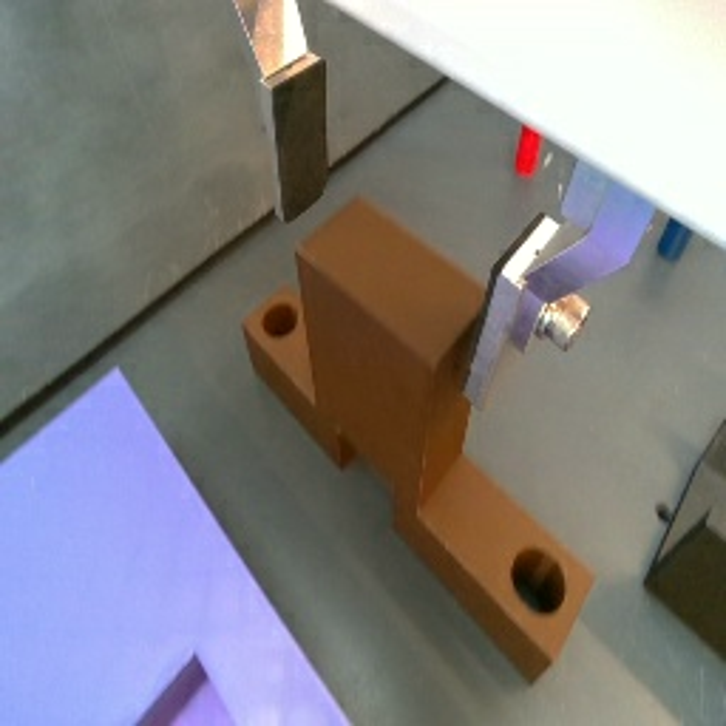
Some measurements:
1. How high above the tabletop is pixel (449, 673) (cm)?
0.0 centimeters.
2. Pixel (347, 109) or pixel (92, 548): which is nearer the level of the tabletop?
Pixel (347, 109).
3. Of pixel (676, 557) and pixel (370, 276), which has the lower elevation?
Pixel (676, 557).
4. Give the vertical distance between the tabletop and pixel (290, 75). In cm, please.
12.9 centimeters.
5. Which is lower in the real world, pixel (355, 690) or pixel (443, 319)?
Pixel (355, 690).
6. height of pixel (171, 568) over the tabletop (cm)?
5.4 centimeters.
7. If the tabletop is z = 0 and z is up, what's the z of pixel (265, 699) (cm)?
5.3 centimeters.
